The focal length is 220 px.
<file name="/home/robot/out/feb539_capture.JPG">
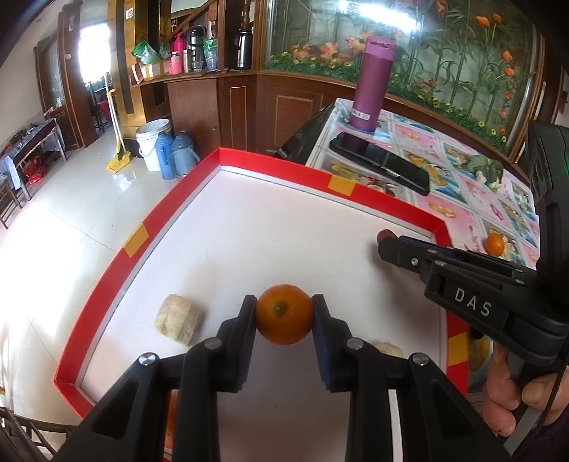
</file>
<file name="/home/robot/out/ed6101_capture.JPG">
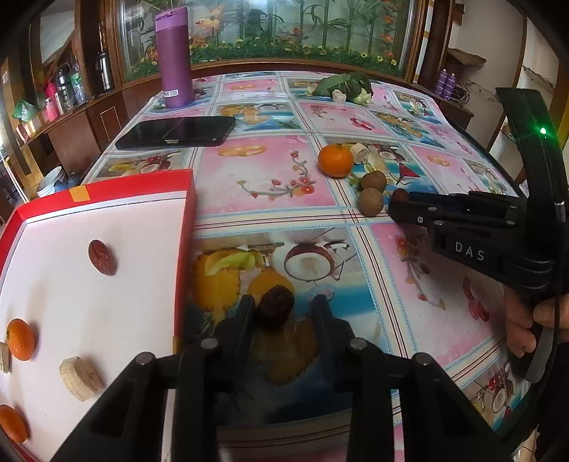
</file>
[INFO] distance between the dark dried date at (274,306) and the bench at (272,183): 4.8 in
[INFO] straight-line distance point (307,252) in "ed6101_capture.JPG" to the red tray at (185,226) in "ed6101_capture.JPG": 3.3 in
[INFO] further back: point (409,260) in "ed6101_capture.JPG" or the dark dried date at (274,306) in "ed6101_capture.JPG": point (409,260) in "ed6101_capture.JPG"
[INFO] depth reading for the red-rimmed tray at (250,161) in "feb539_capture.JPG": 8.8 in
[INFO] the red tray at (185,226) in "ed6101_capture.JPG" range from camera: 5.1 in
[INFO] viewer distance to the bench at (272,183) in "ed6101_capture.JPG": 7.9 in
